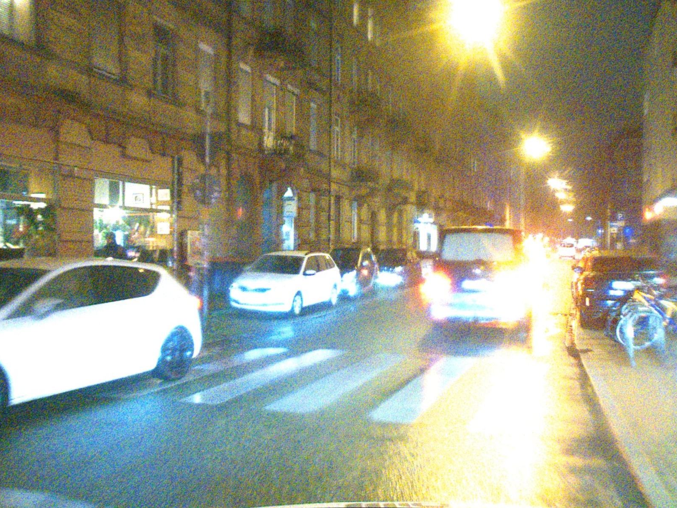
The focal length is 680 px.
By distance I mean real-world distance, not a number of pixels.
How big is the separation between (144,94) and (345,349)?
1096 centimetres

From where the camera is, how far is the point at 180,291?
27.0ft

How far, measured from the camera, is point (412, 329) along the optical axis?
41.1ft

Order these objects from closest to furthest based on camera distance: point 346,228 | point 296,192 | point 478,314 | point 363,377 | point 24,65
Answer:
point 363,377 < point 478,314 < point 24,65 < point 296,192 < point 346,228

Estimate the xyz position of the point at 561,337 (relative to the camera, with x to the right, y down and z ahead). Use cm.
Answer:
(390, 139, 1183)

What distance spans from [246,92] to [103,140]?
7.82 meters

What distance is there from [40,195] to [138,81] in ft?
15.1

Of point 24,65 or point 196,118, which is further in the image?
point 196,118

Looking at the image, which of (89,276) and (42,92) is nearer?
(89,276)

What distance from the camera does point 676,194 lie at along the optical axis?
12.1 m

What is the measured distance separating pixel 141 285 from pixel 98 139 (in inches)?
400

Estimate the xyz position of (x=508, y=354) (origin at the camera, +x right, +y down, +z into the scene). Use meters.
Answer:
(2.50, 1.40, 9.97)

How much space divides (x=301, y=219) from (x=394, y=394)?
21156mm

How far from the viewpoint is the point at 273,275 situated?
16.3 m

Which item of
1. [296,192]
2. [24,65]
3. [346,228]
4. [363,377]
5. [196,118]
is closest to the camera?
[363,377]

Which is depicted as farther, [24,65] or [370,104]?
[370,104]

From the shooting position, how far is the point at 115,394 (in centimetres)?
714

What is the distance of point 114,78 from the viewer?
16903 mm

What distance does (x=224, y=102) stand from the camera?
22.1 m

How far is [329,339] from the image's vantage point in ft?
37.5

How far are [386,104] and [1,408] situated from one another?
3548 centimetres

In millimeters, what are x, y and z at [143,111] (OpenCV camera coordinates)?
(-5138, -3580, 18211)

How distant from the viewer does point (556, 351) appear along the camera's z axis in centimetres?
1010
